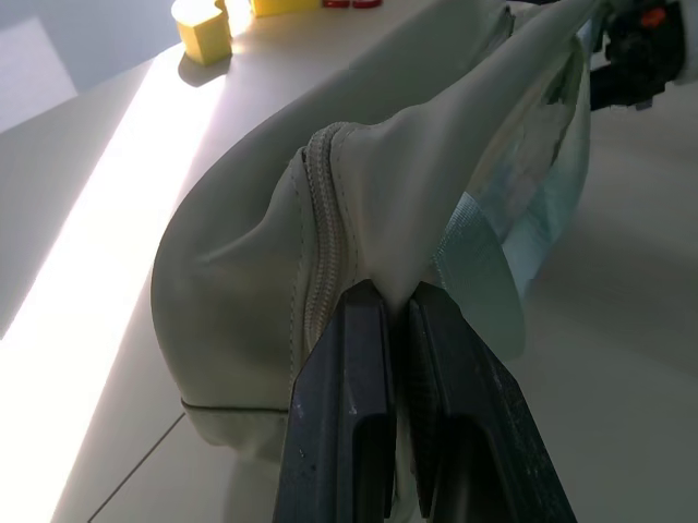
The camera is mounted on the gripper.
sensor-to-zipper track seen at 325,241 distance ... 4 in
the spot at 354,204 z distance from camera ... 4 in
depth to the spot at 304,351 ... 4 in
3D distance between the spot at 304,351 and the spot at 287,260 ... 1 in
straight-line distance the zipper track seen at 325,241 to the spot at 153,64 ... 21 in
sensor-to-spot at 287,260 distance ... 4 in
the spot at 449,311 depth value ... 3 in
